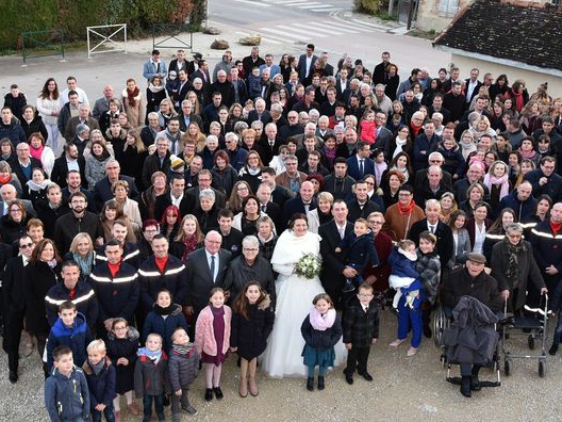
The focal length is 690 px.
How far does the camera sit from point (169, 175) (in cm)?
989

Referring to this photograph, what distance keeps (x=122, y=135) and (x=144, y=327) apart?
4610 mm

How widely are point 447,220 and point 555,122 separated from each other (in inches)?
196

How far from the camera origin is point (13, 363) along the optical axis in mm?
7696

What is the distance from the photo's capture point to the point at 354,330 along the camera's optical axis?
25.1 feet

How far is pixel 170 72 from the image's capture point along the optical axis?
1469 centimetres

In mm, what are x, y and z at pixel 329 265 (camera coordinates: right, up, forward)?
(588, -665, 8295)

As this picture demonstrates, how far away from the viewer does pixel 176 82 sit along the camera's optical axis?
48.1 feet

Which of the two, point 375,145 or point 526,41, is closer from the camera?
point 375,145

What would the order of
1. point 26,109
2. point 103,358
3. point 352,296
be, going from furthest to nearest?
1. point 26,109
2. point 352,296
3. point 103,358

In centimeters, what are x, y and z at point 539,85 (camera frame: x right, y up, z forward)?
(600, 291, 1585)

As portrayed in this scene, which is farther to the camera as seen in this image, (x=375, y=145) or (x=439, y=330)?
(x=375, y=145)

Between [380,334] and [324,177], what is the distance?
2484mm

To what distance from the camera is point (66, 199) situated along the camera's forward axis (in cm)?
875

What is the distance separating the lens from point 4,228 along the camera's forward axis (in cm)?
820

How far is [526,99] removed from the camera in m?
14.4

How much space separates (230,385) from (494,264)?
349cm

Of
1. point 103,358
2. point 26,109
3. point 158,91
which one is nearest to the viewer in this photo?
point 103,358

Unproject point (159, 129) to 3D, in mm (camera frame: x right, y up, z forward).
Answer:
(-2078, 1388, 11799)

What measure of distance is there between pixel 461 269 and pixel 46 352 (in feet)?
15.3

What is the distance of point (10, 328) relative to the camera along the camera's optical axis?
759 centimetres

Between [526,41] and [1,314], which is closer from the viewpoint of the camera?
[1,314]

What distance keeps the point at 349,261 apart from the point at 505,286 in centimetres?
192
